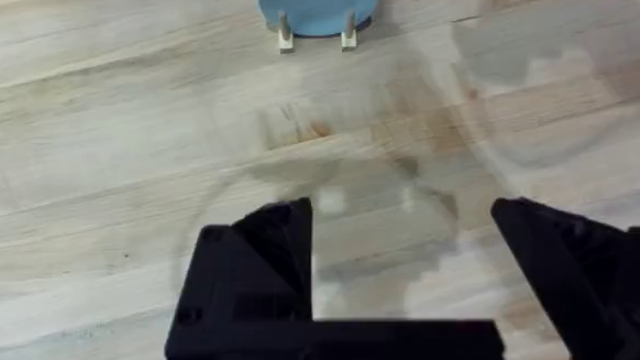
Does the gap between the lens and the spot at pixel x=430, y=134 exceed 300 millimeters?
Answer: yes
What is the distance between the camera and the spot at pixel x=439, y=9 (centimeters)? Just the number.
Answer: 44.8
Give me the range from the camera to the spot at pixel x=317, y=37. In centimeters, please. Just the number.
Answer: 44.5
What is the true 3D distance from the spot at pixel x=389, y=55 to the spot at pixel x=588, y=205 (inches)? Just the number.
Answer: 10.7
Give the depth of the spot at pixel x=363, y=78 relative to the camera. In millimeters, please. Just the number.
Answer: 444
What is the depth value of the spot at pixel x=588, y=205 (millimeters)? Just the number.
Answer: 443
